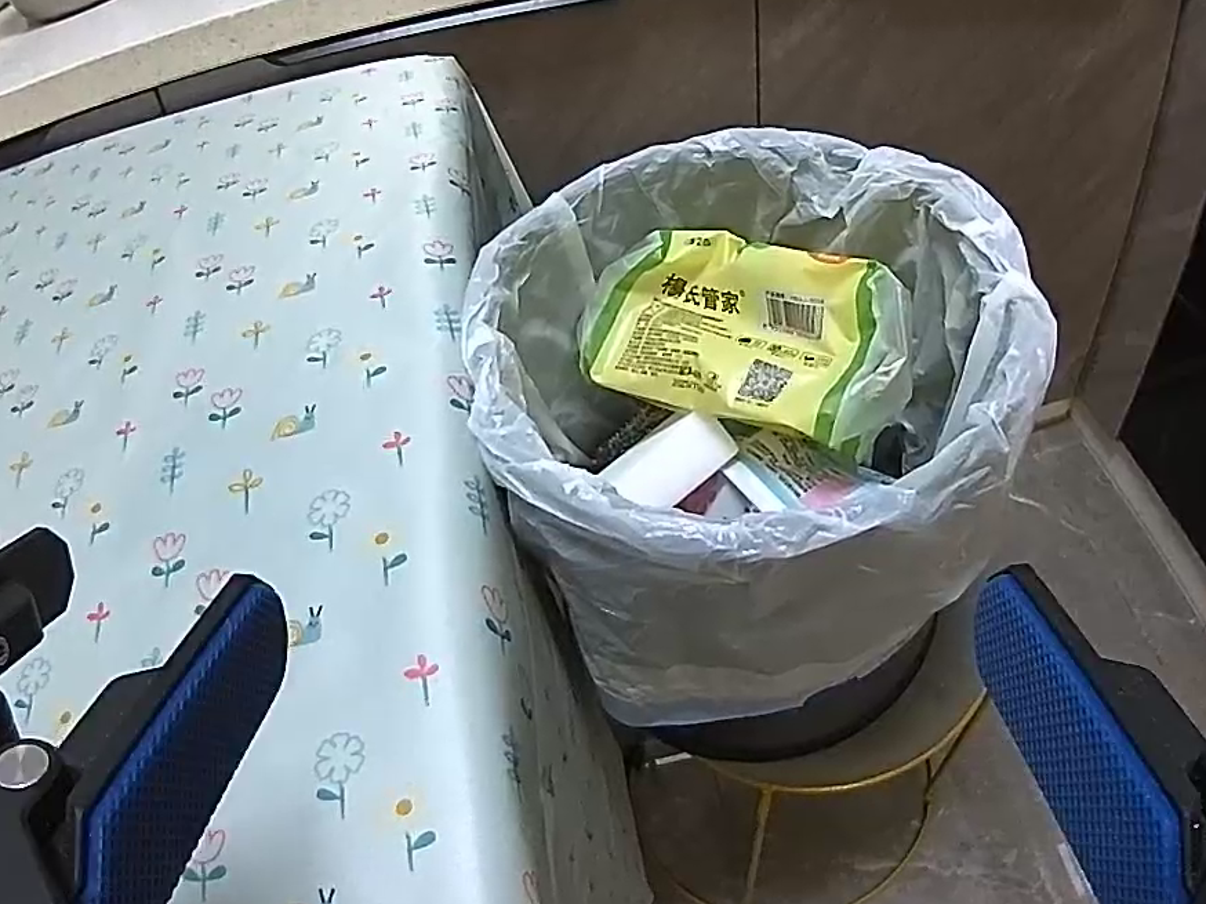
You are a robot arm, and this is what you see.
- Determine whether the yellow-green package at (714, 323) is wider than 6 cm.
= yes
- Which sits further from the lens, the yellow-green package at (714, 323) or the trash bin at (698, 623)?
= yellow-green package
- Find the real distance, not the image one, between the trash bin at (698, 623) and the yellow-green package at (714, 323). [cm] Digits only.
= 16.1
